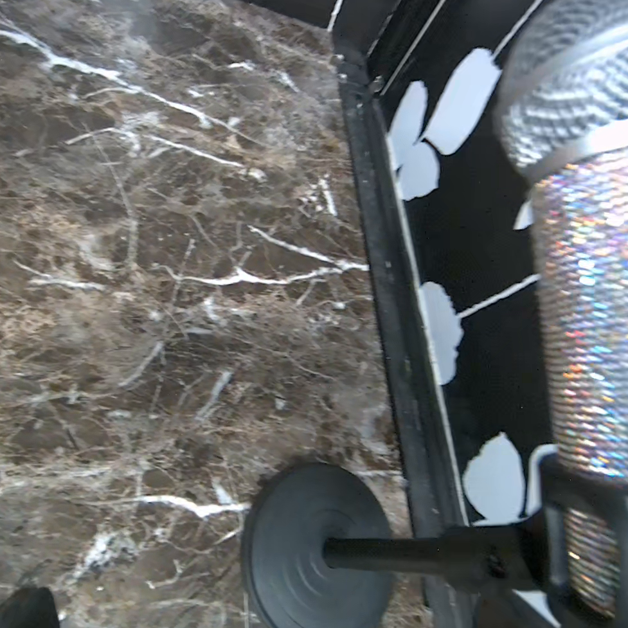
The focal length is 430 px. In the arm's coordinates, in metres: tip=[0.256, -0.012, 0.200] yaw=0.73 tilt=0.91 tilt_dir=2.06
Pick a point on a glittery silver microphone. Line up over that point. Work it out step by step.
Glittery silver microphone: pixel (605, 91)
Spot straight below the gripper: (166, 572)
Error right in the image ≈ 0.072 m
Error up in the image ≈ 0.110 m
Image right, in the arm's axes = (cos(yaw), sin(yaw)) = (cos(0.73), sin(0.73)) = (0.745, 0.667)
Image up, in the arm's axes = (-sin(yaw), cos(yaw)) = (-0.667, 0.745)
Move = error right × image right + error up × image up = 0.072 × (0.745, 0.667) + 0.110 × (-0.667, 0.745) = (-0.020, 0.130) m
New position = tip + move = (0.256, -0.012) + (-0.020, 0.130) = (0.236, 0.118) m
Length of the move = √((-0.020)² + 0.130²) = 0.132 m
Already lined up (within 0.02 m)? 0.132 ≥ 0.02, so no
